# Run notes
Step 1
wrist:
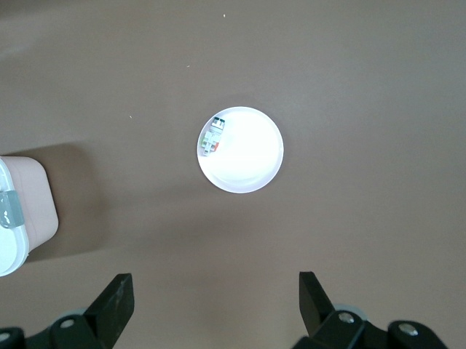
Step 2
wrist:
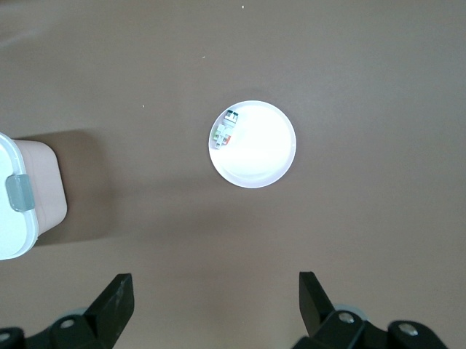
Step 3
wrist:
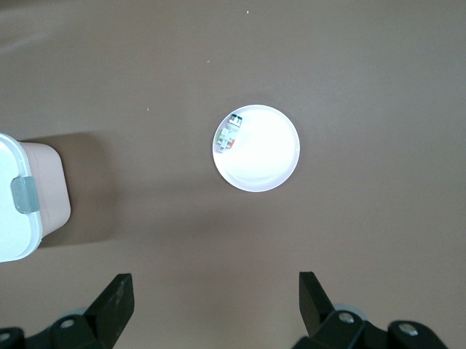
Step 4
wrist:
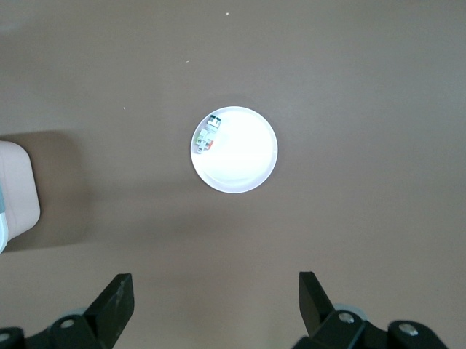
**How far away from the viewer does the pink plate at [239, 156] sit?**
Its depth is about 61.3 centimetres.

